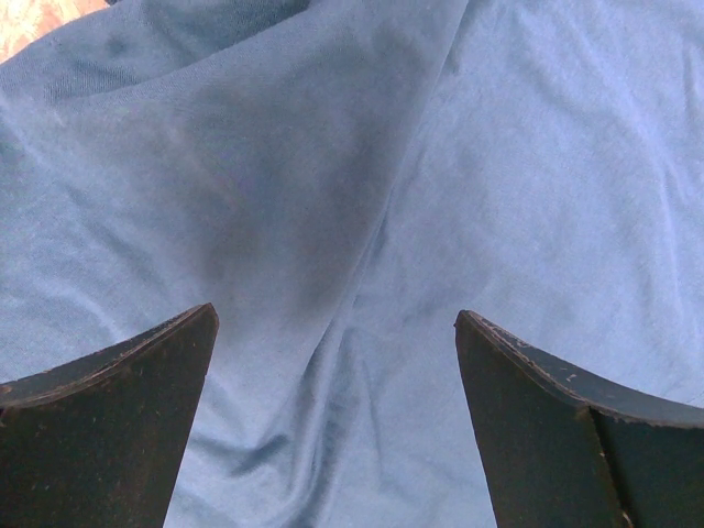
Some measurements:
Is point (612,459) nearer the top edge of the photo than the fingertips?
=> no
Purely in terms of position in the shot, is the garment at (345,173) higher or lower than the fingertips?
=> higher
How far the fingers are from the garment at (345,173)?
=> 3.4 in
